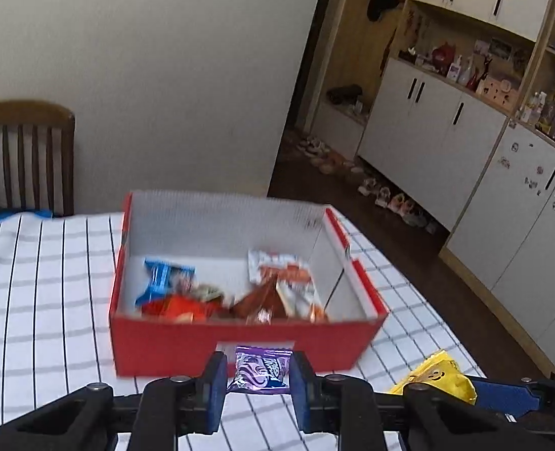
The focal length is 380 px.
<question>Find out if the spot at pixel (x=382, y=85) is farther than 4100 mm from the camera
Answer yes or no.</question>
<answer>No</answer>
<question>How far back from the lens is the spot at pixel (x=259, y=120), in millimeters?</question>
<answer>About 1340 mm</answer>
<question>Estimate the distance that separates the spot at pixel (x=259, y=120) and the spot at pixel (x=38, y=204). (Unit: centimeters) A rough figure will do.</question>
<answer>About 81 cm</answer>
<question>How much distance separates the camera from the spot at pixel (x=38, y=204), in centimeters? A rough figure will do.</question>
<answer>About 101 cm</answer>
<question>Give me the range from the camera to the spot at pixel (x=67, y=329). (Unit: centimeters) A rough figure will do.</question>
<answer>About 38 cm</answer>
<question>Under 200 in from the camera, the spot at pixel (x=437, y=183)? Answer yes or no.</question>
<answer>Yes</answer>
